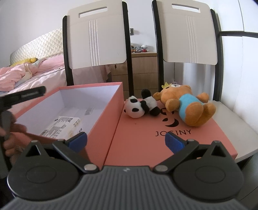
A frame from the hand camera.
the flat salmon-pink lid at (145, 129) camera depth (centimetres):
30
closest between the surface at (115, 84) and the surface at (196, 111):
surface at (196, 111)
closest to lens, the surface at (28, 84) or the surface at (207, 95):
surface at (207, 95)
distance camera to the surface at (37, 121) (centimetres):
35
